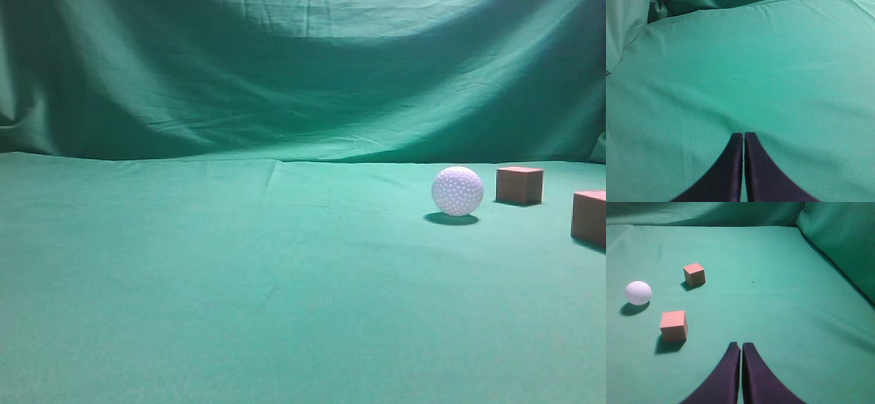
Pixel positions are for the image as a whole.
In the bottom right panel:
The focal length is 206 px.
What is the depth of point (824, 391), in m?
0.227
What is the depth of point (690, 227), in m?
0.670
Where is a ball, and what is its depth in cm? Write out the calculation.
Position in the image: (638, 292)
Edge pixels: (638, 281), (638, 305)
Size in pixels = 305 - 281 = 24 px
True size ≈ 3.9 cm
Depth = focal length · true size / size in pixels = 206 · 3.9 / 24 = 33.5 cm
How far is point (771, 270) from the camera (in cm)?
44.1
